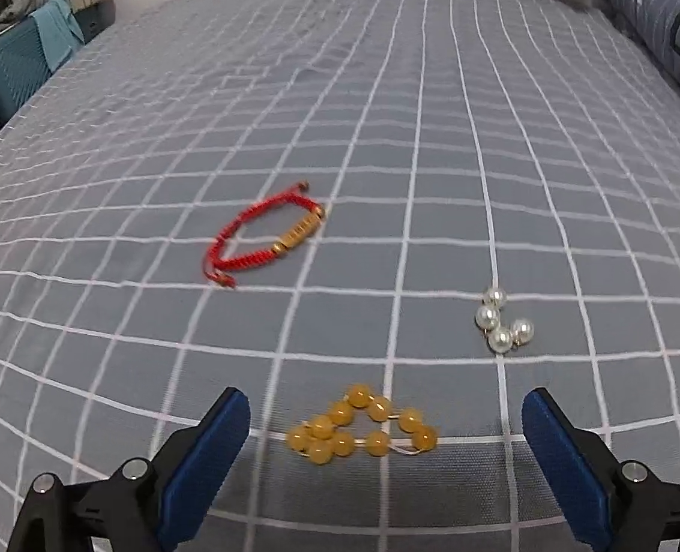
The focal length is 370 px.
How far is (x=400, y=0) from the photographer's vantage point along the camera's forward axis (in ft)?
1.968

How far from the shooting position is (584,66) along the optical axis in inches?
17.16

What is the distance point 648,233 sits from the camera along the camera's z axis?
0.648 feet

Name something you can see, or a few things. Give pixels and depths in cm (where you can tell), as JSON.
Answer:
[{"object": "teal case", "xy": [11, 68]}, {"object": "bed", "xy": [440, 114], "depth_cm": 31.6}]

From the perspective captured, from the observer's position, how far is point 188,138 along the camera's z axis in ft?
1.047

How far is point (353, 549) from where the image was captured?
10.7 cm

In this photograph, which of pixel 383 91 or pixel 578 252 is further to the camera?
pixel 383 91

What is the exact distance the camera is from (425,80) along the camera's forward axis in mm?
374

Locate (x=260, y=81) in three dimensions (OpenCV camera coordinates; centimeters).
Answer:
(-10.2, -23.5, 39.9)

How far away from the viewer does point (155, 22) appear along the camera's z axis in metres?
0.697

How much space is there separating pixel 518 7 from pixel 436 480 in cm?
85.0

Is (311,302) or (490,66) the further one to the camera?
(490,66)

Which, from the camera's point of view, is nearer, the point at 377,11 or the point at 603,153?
the point at 603,153

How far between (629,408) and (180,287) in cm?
24.1

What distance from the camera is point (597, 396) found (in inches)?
5.19

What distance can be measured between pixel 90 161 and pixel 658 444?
0.519m

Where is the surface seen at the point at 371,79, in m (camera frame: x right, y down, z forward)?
(0.029, -0.222, 0.376)
